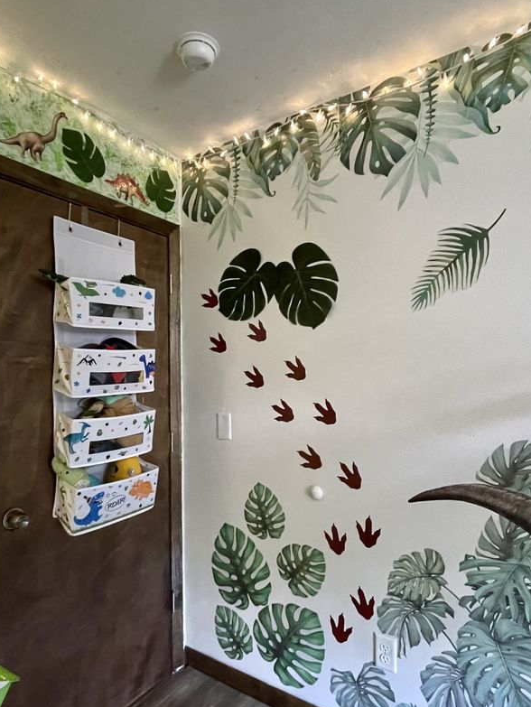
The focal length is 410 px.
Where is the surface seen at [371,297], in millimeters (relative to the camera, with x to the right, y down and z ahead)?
(386, -201, 1497)

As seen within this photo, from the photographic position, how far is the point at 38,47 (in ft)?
4.37

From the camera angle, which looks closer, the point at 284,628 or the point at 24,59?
the point at 24,59

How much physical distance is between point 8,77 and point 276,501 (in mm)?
1822

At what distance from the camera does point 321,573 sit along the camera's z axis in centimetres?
158

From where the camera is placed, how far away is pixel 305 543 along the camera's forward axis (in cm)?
161

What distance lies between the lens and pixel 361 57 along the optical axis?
140 cm

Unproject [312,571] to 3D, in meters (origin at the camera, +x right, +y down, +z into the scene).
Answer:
(0.18, 0.87, 1.60)

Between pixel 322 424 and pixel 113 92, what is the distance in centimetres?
147

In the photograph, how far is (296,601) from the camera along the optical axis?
1636 mm

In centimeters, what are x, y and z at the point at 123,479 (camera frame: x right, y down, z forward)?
(-56, 50, 158)

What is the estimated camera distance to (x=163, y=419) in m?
1.89

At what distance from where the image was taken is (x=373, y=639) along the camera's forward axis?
1.47 m

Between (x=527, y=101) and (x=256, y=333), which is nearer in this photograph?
(x=527, y=101)

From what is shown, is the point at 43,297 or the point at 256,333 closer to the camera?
the point at 43,297

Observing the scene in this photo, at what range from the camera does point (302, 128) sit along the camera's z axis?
1.67m

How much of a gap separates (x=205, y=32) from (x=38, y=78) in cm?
64

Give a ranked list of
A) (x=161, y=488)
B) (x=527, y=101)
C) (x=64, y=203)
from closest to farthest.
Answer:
(x=527, y=101) → (x=64, y=203) → (x=161, y=488)

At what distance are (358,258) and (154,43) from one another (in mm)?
957

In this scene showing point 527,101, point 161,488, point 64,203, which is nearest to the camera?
point 527,101

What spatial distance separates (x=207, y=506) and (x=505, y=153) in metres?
1.78

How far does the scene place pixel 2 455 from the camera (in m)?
1.33

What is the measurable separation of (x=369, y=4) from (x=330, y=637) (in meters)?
2.14
